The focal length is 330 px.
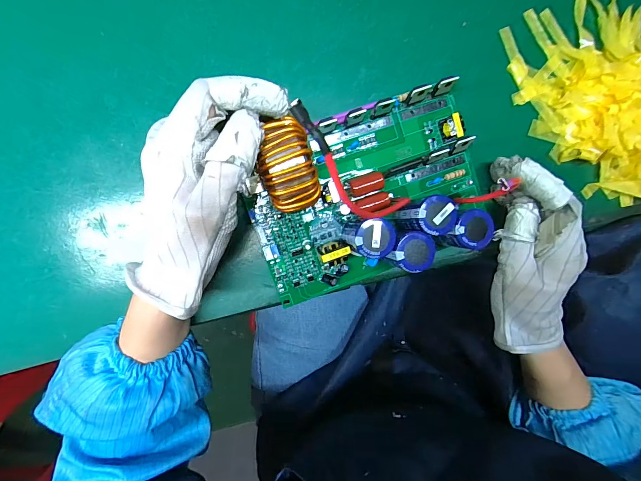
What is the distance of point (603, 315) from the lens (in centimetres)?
29.8

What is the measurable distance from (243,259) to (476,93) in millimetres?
254

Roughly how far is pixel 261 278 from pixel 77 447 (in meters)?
0.177

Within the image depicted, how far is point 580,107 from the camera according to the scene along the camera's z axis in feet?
1.004

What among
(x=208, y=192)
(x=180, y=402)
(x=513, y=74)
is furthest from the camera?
(x=513, y=74)

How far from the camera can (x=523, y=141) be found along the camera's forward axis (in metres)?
0.311

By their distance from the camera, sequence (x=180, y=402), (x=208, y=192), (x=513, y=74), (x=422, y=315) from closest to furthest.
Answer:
(x=208, y=192) < (x=180, y=402) < (x=513, y=74) < (x=422, y=315)

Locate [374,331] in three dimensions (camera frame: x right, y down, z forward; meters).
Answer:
(0.064, 0.108, 0.394)

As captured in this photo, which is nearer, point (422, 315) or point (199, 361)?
point (199, 361)

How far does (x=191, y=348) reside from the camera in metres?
0.260

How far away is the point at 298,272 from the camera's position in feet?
0.912

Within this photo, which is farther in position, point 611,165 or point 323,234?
point 611,165

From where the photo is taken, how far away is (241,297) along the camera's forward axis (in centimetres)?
27.8

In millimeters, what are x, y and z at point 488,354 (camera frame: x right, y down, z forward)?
(184, 125, 364)

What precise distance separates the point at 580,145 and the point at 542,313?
0.165m

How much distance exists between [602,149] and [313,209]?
27.1 centimetres

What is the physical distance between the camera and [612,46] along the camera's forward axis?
310 mm

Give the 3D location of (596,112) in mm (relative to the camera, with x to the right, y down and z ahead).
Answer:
(250, -116, 301)

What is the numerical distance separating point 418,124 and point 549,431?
30.2 centimetres

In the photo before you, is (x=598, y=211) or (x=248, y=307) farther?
(x=598, y=211)

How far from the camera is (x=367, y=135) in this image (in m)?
0.279

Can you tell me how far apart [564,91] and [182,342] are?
0.393 meters

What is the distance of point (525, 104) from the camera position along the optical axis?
12.01 inches
